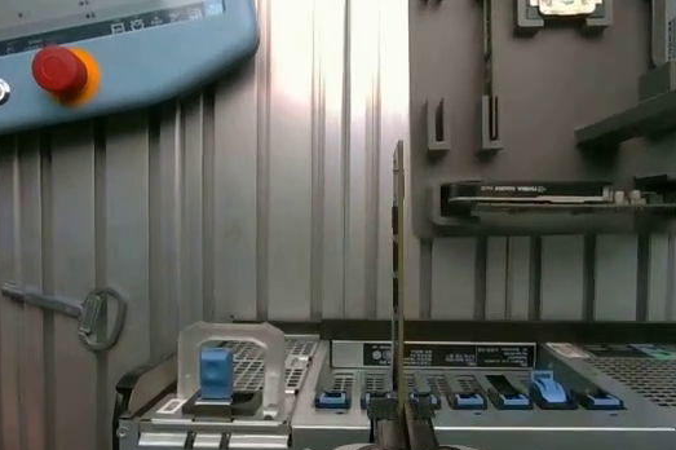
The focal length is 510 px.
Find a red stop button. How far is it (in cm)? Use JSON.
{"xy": [61, 73], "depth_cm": 30.7}
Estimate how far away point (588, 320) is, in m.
0.370
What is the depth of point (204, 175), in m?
0.367
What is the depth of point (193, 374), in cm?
23.6
